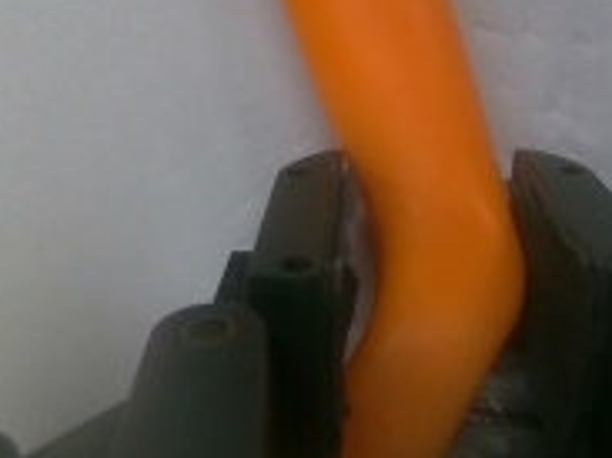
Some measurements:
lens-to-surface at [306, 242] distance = 7.5 cm.
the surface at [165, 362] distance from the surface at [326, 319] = 1.5 cm.
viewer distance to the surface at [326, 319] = 7.1 cm.
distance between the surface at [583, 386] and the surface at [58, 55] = 9.8 cm.
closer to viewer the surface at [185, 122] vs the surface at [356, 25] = The surface at [356, 25].
